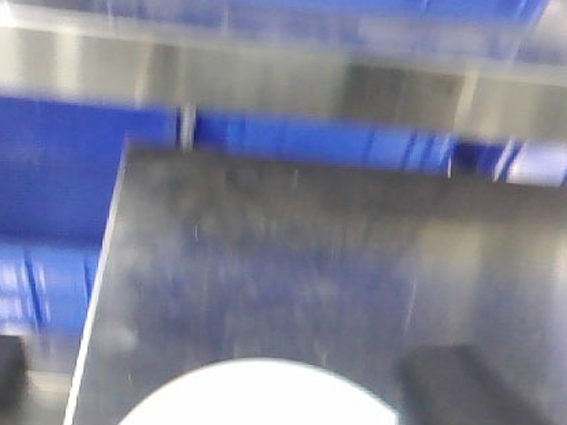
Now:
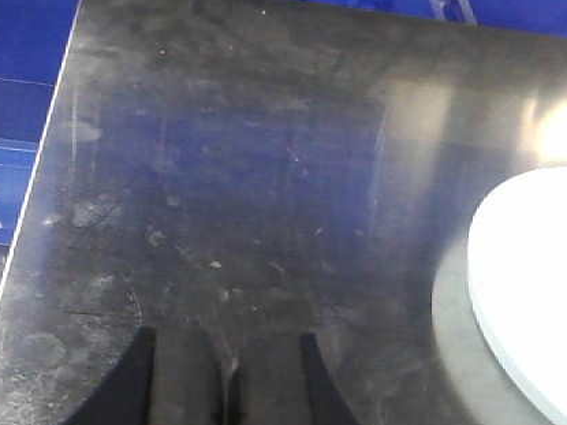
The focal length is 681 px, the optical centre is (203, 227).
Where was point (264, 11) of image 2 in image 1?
[294, 177]
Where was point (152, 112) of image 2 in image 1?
[186, 310]
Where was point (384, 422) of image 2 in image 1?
out of view
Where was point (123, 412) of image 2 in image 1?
on the gripper
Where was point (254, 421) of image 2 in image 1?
on the gripper
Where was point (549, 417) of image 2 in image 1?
out of view
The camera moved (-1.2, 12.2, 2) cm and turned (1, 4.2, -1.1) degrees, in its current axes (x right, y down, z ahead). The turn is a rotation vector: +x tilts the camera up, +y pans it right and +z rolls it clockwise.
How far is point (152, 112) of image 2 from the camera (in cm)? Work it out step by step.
Same point in image 1: (186, 310)
Lens distortion: small
Corrected for the turn = (186, 310) rotated by (-1, -4.2, 1.1) degrees = (134, 322)
Disparity in y = 322 − 112 = 210 px
Pixels from centre = 322 − 227 = 95 px
Depth = (focal length × move down − pixels from centre × move ahead) / disparity = (681 × 12.2 − 95 × 2) / 210 = (8308.2 − 190) / 210 = 8118.2 / 210 = 38.7 cm
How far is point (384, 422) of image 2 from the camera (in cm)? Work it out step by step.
Same point in image 1: out of view, so can't triangulate
Depth ≈ 27.5 cm
